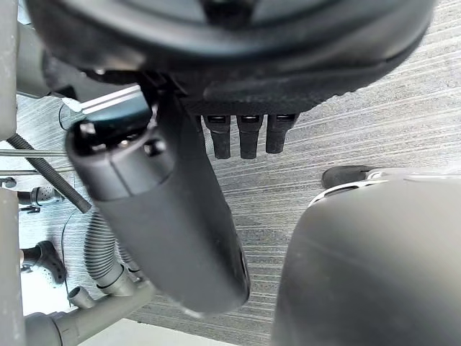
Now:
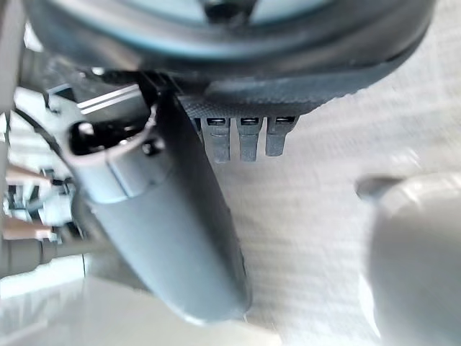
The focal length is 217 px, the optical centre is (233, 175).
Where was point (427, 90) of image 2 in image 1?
out of view
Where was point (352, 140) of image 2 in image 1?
[400, 143]
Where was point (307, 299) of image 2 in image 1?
hidden
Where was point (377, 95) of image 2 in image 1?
[425, 93]
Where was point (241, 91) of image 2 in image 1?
on the gripper
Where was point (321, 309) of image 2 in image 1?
hidden
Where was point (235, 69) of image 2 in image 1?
on the gripper
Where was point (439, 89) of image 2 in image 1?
out of view
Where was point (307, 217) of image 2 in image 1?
hidden
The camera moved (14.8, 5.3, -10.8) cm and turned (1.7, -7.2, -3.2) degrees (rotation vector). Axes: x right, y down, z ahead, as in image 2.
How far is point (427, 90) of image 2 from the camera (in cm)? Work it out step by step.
In image 1: out of view, so can't triangulate
Estimated depth: about 49.4 cm
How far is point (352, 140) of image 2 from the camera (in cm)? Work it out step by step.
In image 1: (400, 143)
Lens distortion: small
Corrected for the turn = (400, 143) rotated by (-1.7, 7.2, 3.2) degrees = (449, 157)
Disparity in x = 449 - 352 = 97 px
Pixels from centre = 449 - 233 = 216 px
Depth = (focal length * move right - pixels from centre * move ahead) / disparity = (217 * 14.8 - 216 * (-10.8)) / 97 = (3211.6 - (-2332.8)) / 97 = 5544.4 / 97 = 57.2 cm
